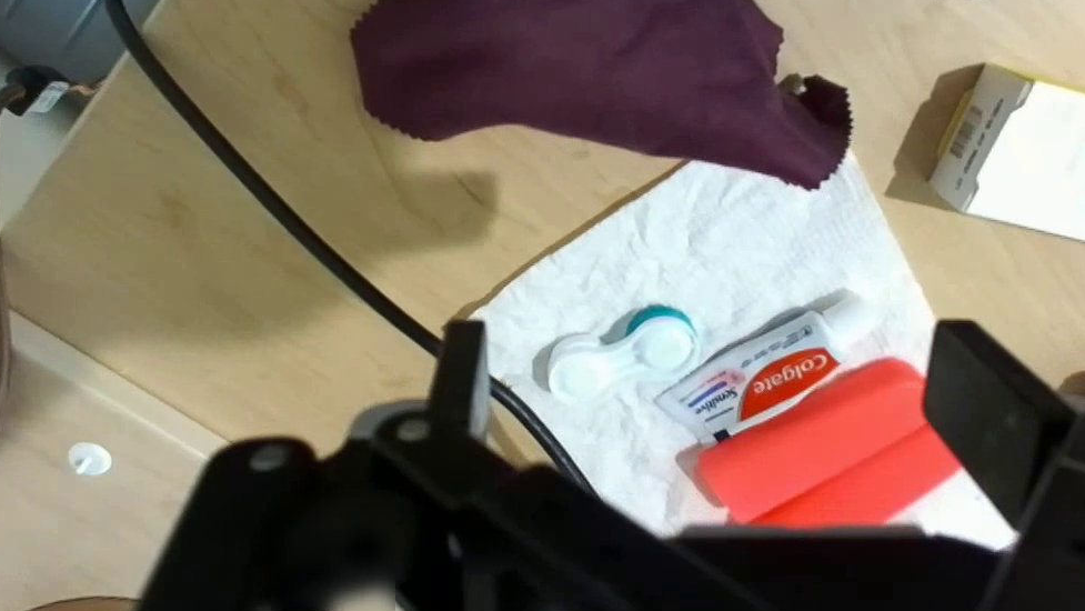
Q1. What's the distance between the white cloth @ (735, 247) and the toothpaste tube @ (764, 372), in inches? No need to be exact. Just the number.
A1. 2

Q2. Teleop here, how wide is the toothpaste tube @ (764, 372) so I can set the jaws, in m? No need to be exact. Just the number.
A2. 0.04

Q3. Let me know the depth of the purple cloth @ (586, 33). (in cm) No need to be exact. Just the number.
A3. 26

